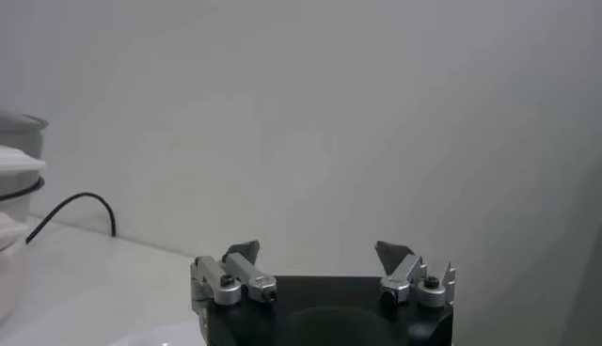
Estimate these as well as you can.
1. From the camera's point of view, is the spot at [429, 44] or the spot at [37, 14] farther away?
The spot at [37, 14], it's more distant.
2. From the camera's point of view, is the spot at [111, 137] or the spot at [454, 130] farther away?
The spot at [111, 137], it's more distant.
3. does the camera sit more than 0.34 m from the spot at [235, 18]
Yes
4. what is distance of the spot at [316, 201] to the camera
[m]
Approximately 0.550 m.
5. Is the spot at [230, 228] out past 0.42 m from the camera?
Yes
6. How far is it from the spot at [235, 18] over to the spot at [37, 14], in m?
Approximately 0.420 m.
